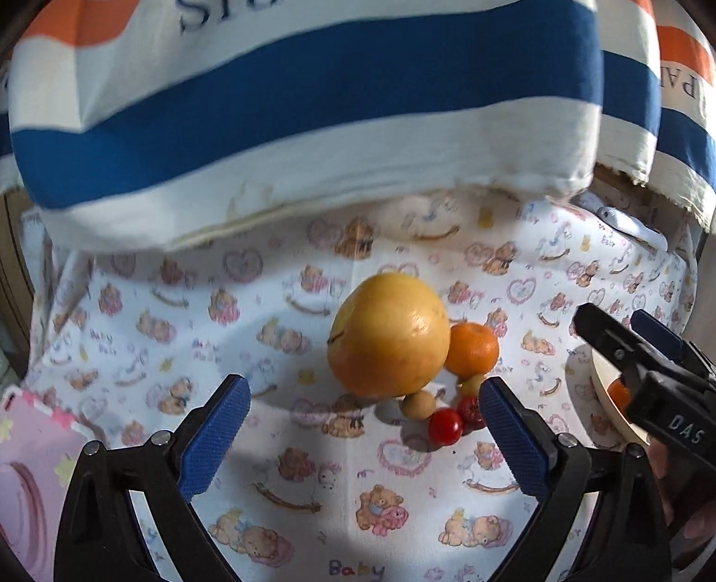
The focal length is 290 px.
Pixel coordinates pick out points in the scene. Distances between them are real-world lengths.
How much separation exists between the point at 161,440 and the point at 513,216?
0.868ft

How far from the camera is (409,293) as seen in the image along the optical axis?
173 mm

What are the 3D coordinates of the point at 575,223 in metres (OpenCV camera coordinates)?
(0.213, -0.068, 0.216)

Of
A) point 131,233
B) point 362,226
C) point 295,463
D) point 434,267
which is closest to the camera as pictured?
point 131,233

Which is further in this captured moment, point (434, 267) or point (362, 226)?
point (434, 267)

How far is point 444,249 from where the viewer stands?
0.755 feet

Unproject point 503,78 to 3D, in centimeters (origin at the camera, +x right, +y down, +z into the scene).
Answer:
(7.1, -10.6, 9.9)

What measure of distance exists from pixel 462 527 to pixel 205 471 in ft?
0.488

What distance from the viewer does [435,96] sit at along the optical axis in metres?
0.121

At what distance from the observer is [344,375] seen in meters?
0.175

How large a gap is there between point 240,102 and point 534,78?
15.1 cm

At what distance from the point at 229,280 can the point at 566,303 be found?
13.96 inches

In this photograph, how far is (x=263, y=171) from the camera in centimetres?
13.8

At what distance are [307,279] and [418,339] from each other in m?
0.115

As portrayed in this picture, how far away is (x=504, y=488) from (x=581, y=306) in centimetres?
12.8

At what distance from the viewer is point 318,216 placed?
21.1cm

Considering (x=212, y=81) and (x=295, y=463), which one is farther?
(x=295, y=463)

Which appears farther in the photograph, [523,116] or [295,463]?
[295,463]

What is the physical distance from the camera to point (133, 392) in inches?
7.18

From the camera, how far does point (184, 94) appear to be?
0.114 m

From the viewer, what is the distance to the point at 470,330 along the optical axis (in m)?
0.220

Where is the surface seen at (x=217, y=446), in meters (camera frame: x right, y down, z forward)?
(-0.047, 0.051, 0.076)

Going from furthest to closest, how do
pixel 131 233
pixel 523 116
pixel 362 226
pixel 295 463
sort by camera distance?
pixel 362 226 > pixel 295 463 > pixel 131 233 > pixel 523 116
